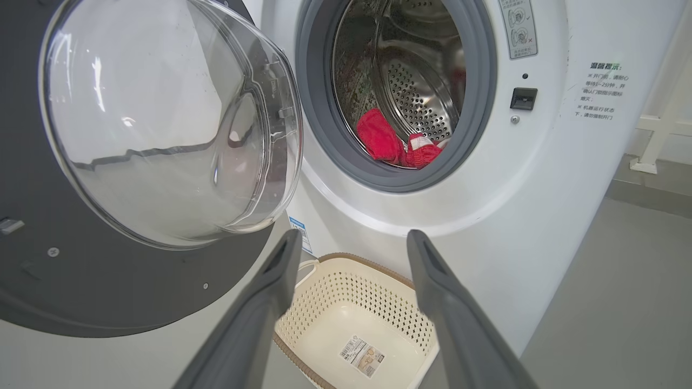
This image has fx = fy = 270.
**Depth to point (630, 78), please.
Options: 19.2 cm | 9.0 cm**
19.2 cm

**Camera-wise, point (180, 36) or point (425, 54), which is closer?
Options: point (425, 54) | point (180, 36)**
point (180, 36)

**How far from the camera would you say point (410, 339) is?
Options: 75.6 cm | 52.1 cm | 109.7 cm**
52.1 cm

**Which is nearer to us in this shot, point (432, 174) or point (100, 95)?
Options: point (432, 174) | point (100, 95)**
point (100, 95)

